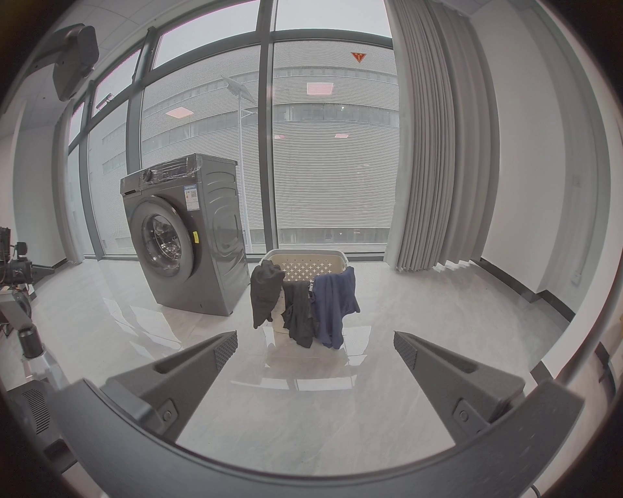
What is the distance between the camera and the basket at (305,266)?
88.7 centimetres.
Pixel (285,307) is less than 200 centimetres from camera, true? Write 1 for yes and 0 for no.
1
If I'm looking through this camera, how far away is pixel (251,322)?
The depth is 83.5 centimetres.
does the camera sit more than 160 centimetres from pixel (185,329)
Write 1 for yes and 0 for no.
0
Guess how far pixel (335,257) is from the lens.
The depth is 84.6 centimetres.
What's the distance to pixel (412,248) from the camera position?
Depth: 120.1 centimetres.
